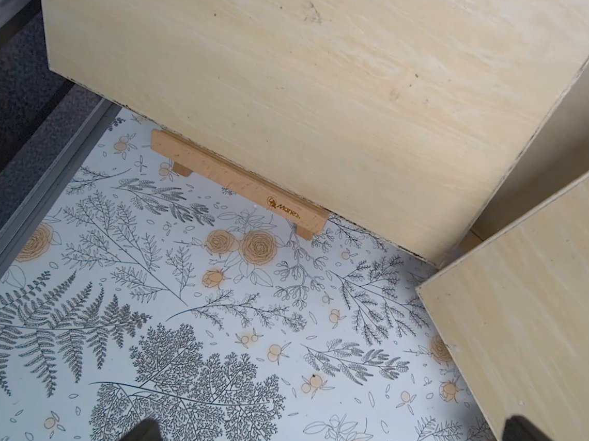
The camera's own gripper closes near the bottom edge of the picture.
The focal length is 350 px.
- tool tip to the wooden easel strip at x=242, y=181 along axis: 0.267 m
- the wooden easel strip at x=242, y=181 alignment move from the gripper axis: 0.084 m left, 0.023 m down
